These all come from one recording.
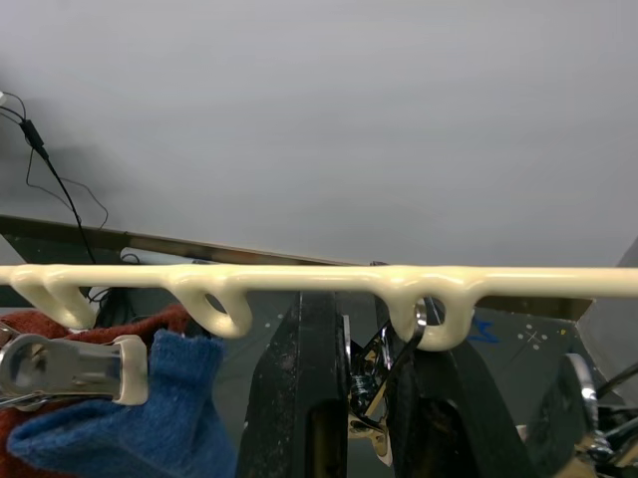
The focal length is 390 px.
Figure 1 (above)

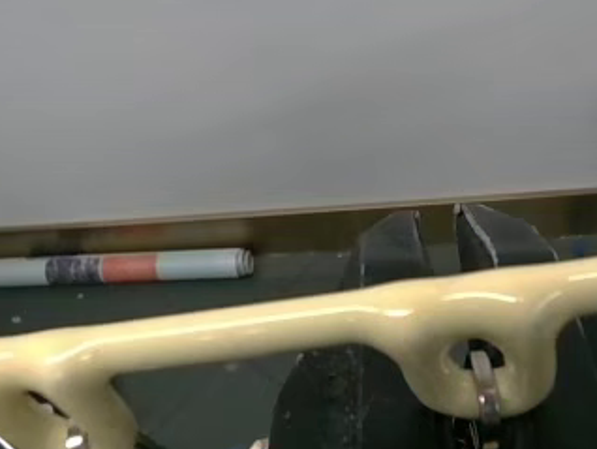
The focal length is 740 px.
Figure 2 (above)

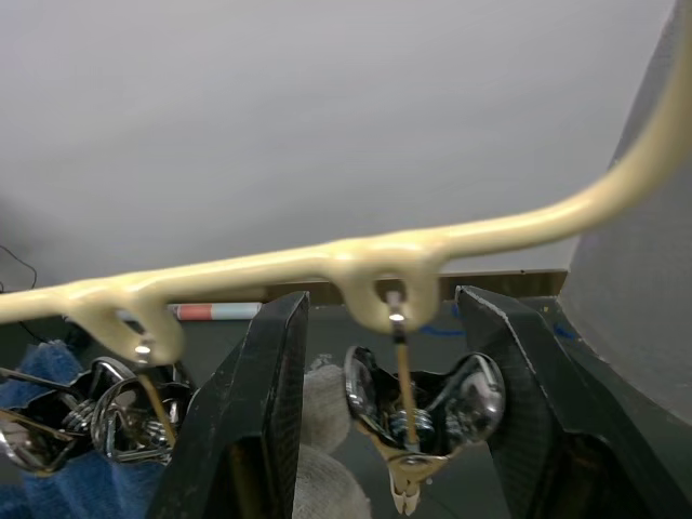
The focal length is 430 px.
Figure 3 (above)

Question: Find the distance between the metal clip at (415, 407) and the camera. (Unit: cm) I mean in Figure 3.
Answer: 8.2 centimeters

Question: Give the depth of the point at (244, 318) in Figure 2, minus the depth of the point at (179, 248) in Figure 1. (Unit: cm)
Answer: -112.1 centimeters

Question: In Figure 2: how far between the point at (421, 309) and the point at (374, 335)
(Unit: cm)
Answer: 0.5 centimeters

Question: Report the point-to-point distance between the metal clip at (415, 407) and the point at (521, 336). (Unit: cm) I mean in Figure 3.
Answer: 2.4 centimeters

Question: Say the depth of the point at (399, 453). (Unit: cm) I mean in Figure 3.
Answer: 7.9 centimeters

